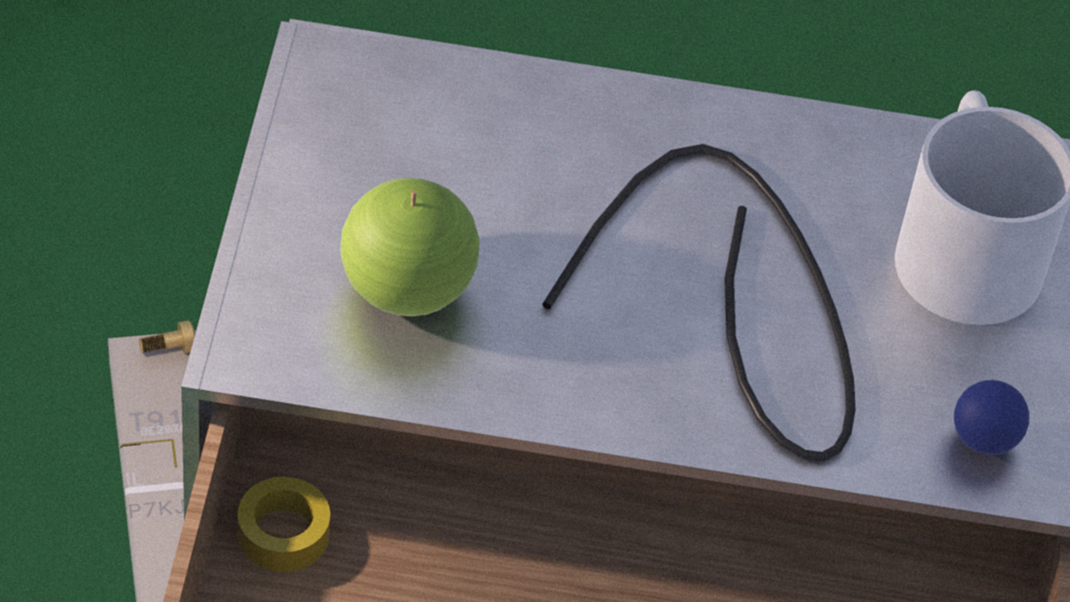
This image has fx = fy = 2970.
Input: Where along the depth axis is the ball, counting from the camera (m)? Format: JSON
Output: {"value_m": 1.56}
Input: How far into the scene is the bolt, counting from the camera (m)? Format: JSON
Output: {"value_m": 2.12}
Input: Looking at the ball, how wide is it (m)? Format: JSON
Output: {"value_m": 0.04}
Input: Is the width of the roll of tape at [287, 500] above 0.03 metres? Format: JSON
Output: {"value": true}
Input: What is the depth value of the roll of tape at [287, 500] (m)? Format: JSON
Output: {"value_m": 1.62}
